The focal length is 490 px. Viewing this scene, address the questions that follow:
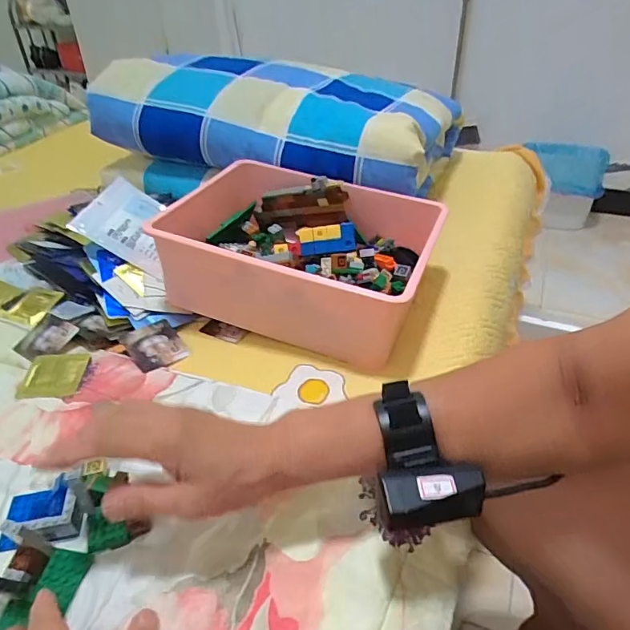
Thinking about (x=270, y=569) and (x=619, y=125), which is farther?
(x=619, y=125)

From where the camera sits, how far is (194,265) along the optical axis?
1.775 feet

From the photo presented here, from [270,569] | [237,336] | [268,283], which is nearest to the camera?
[270,569]

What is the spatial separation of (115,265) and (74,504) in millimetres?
319

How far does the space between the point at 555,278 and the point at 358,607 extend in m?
1.472

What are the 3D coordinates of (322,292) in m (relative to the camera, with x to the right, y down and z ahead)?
(0.008, -0.023, 0.486)

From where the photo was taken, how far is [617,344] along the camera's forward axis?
0.307 m

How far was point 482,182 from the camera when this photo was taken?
3.294 ft

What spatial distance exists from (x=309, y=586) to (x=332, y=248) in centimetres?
35.4

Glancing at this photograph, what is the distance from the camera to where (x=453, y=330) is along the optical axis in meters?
0.591

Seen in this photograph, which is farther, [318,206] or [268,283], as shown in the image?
[318,206]

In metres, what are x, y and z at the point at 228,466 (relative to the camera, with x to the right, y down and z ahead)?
(-0.057, 0.100, 0.322)

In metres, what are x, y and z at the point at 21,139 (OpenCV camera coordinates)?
(-0.701, -0.420, 1.164)

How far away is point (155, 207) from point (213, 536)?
46.9 centimetres

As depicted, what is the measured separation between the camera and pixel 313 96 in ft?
2.362

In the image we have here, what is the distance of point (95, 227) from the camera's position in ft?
2.018

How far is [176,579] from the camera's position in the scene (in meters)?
0.352

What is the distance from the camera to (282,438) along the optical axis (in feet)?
1.122

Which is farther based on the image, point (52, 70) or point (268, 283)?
point (52, 70)

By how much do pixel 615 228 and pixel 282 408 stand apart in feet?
5.590

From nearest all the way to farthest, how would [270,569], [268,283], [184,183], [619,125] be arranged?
[270,569] < [268,283] < [184,183] < [619,125]

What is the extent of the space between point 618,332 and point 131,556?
38.0 cm

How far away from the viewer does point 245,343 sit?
1.875 feet
